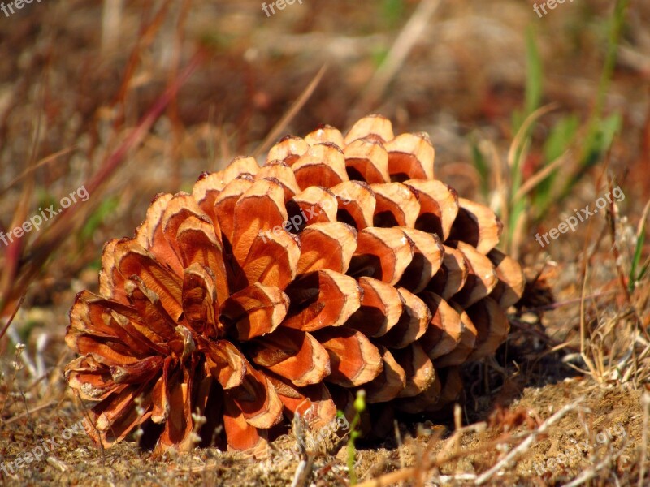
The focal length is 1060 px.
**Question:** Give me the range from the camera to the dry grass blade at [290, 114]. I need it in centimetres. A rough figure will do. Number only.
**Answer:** 24

